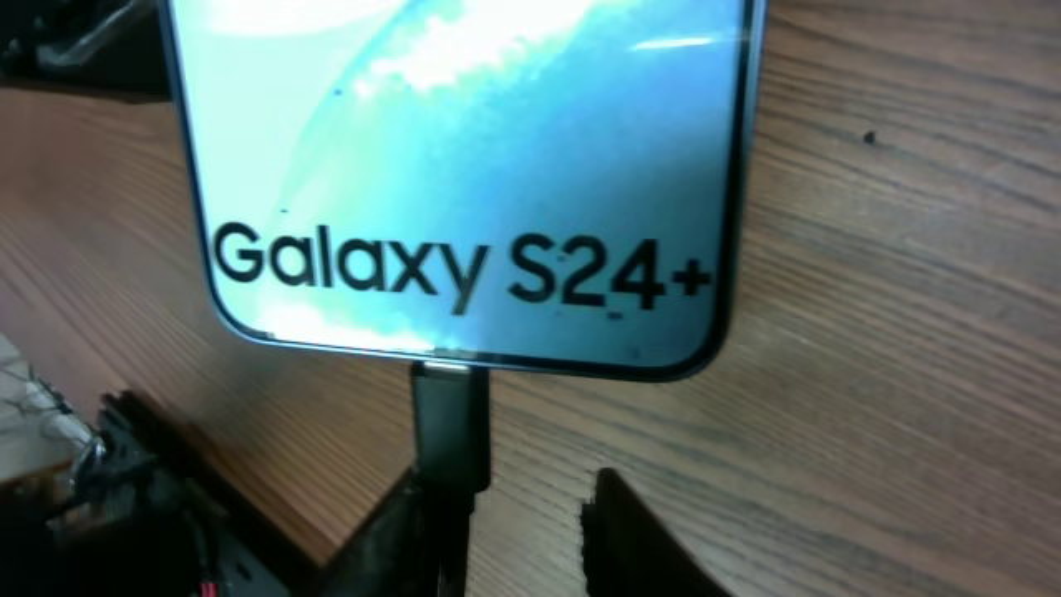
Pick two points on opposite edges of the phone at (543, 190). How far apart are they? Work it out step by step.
Real size ≈ 7.0 cm
Opposite edges: (194, 190), (741, 190)
Apparent size = 741 − 194 = 547 px
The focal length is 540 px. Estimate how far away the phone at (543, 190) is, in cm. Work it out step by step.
Distance from the camera = focal length × real size ÷ apparent size = 540 × 7.0 ÷ 547 = 6.9 cm
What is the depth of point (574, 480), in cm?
25.6
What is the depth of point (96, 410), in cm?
46.0
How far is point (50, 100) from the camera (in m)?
0.48
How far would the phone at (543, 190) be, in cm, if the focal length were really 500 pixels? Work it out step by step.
Distance from the camera = focal length × real size ÷ apparent size = 500 × 7.0 ÷ 547 = 6.4 cm
